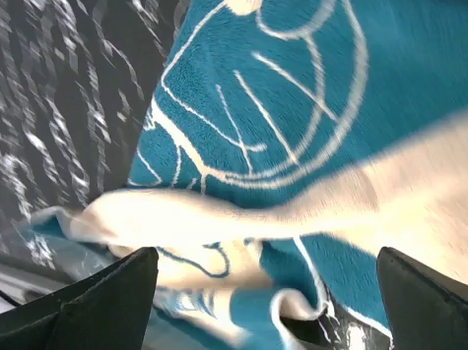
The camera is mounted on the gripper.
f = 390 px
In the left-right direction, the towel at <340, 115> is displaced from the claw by 0.042 m right.
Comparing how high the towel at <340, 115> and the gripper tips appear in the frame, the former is higher.
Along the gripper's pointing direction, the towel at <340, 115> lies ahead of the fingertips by 0.099 m.
